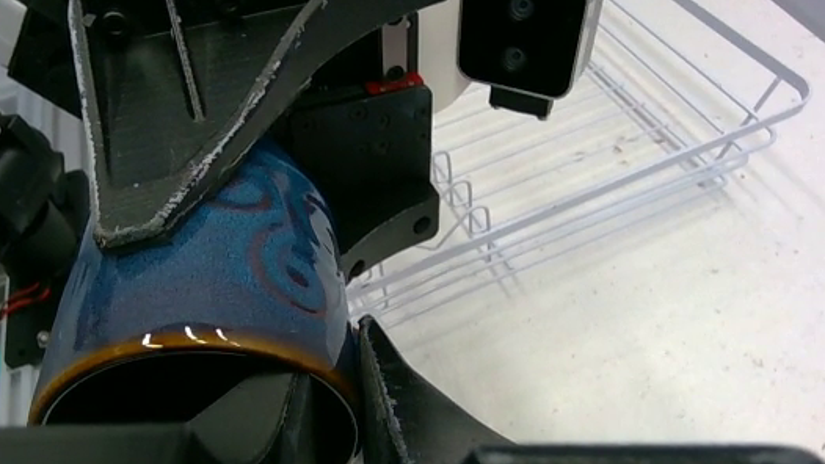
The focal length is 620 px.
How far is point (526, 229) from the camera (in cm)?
50.2
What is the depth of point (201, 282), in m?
0.11
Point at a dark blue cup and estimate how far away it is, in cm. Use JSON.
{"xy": [165, 325], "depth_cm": 10.3}
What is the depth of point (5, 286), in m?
0.53
